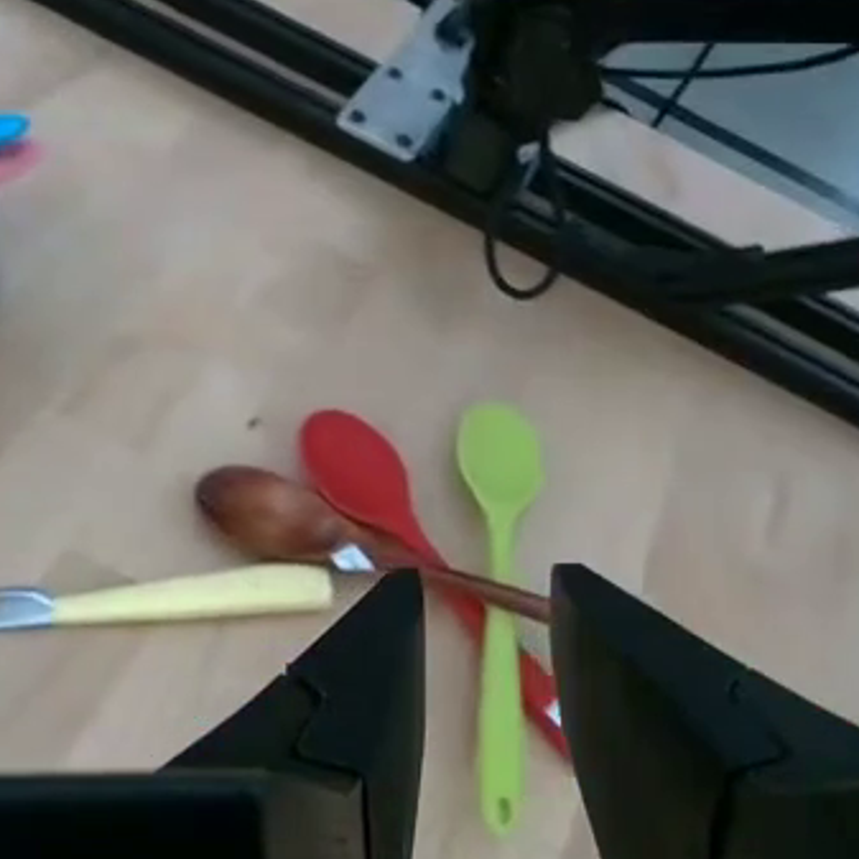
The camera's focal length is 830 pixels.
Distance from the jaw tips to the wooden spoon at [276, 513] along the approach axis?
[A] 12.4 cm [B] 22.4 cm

B

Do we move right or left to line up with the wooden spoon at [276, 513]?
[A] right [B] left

B

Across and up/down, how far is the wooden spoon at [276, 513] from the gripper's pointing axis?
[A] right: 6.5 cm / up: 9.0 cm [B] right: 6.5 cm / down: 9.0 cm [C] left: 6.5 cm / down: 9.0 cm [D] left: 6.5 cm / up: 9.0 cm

C

